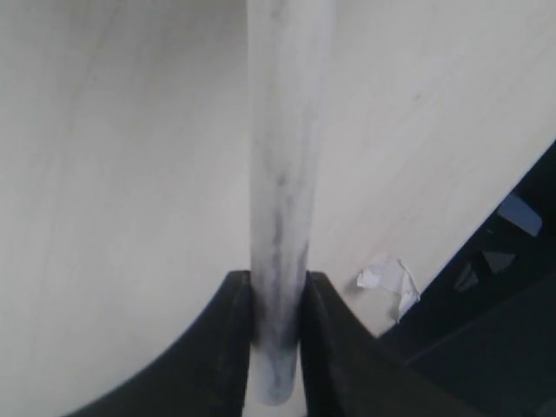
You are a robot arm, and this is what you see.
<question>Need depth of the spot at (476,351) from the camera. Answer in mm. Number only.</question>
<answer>258</answer>
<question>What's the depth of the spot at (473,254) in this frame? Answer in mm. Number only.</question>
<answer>296</answer>
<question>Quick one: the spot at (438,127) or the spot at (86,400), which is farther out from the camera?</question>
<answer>spot at (86,400)</answer>
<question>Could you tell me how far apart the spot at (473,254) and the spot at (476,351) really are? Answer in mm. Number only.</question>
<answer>67</answer>
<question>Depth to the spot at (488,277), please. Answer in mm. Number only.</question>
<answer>277</answer>
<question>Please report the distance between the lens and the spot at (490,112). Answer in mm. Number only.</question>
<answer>183</answer>
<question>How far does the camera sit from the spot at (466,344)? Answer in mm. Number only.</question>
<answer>254</answer>
